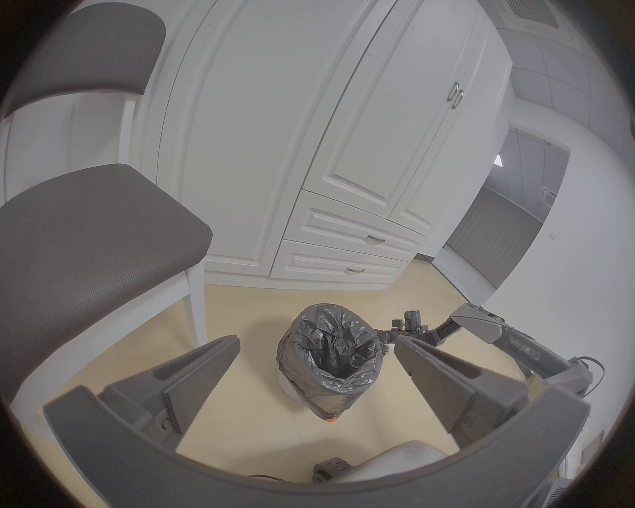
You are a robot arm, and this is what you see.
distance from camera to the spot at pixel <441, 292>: 1560 mm
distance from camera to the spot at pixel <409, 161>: 541 mm
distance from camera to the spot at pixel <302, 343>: 328 mm
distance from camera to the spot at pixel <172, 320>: 424 mm
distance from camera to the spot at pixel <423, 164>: 565 mm
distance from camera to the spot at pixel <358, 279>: 897 mm
